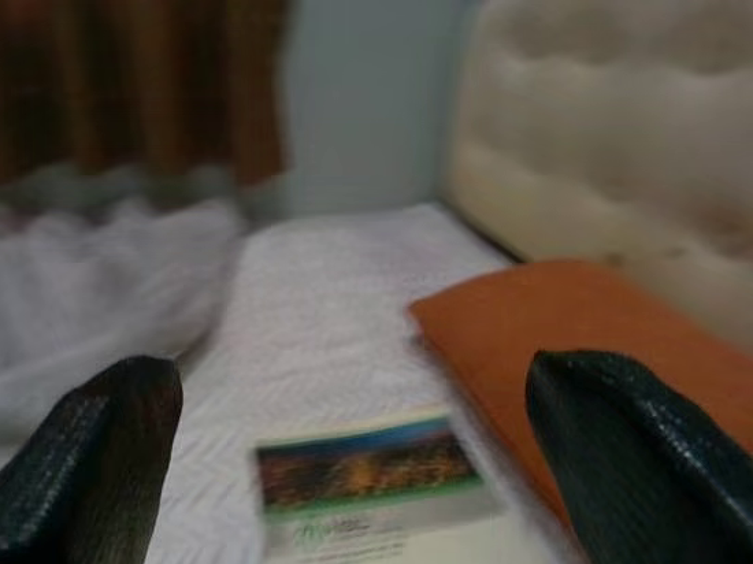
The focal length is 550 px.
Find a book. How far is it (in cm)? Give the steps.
Position in the image: (399, 555)
Edge pixels: (268, 561), (526, 531)
Apparent span = √((526 - 268)² + (561 - 531)²) = 260 px
Real span ≈ 20.3 cm
Distance = focal length × real span / apparent span = 550 × 20.3 / 260 = 42.9 cm
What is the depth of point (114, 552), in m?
0.072
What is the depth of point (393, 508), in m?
0.456
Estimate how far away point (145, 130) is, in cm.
89.8
